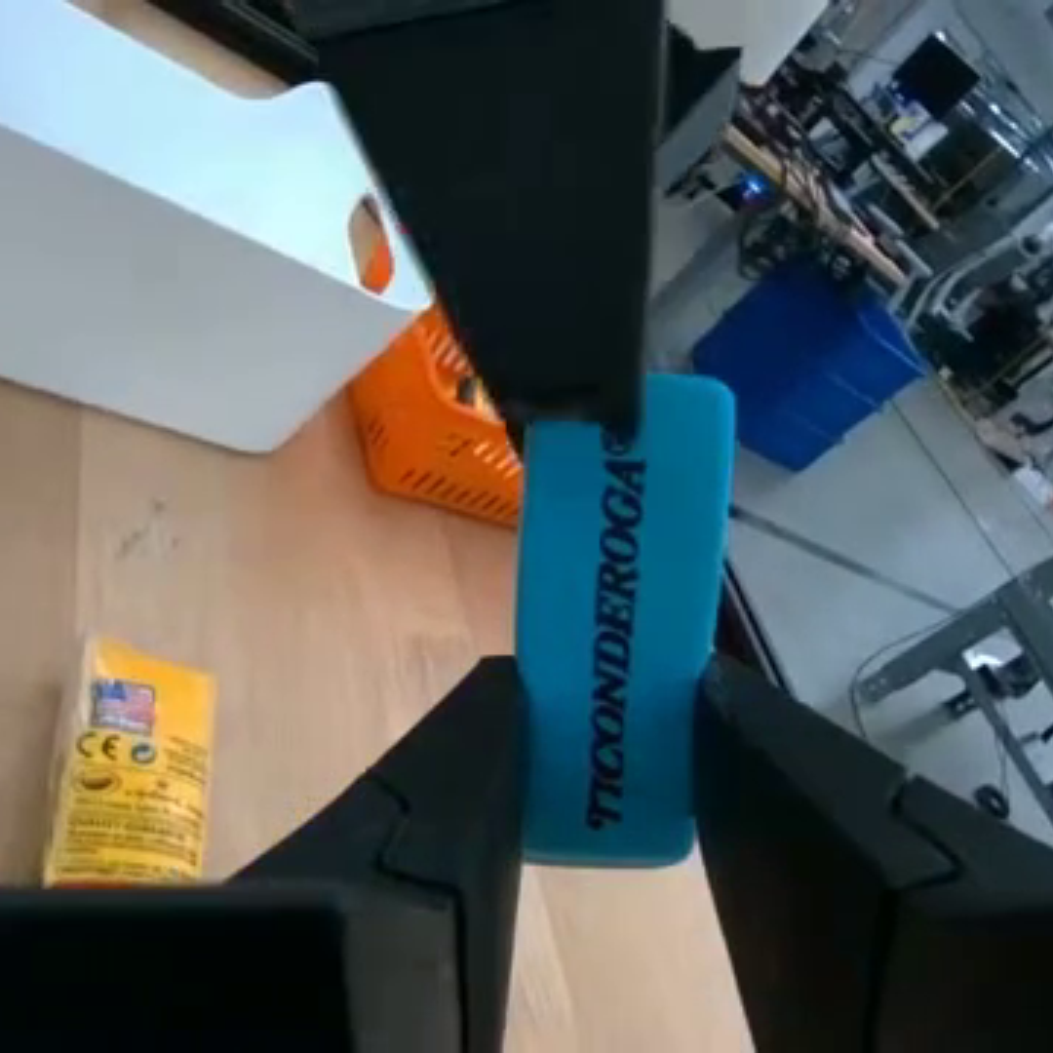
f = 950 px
Q: Width across the blue eraser, please. Measure in millimeters. No need to be exact.
A: 20
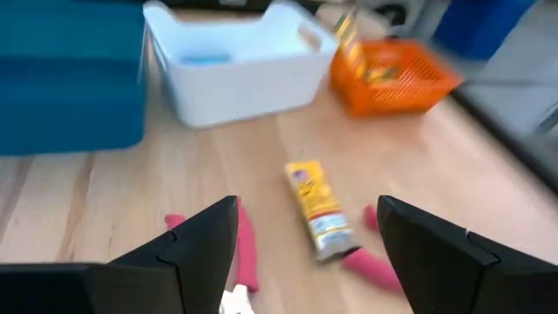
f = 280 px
Q: Width across the yellow packet @ <332, 234>, please. Measure in millimeters. No need to be exact.
A: 35
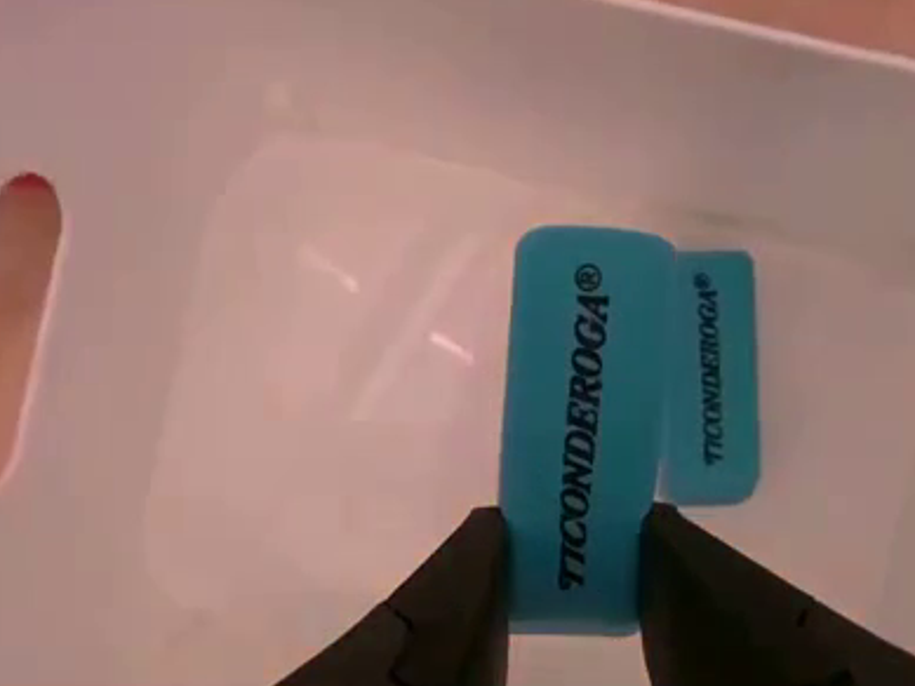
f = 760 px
Q: Width across the light-blue eraser @ <579, 435>, please. Measure in millimeters. No need to be exact.
A: 20
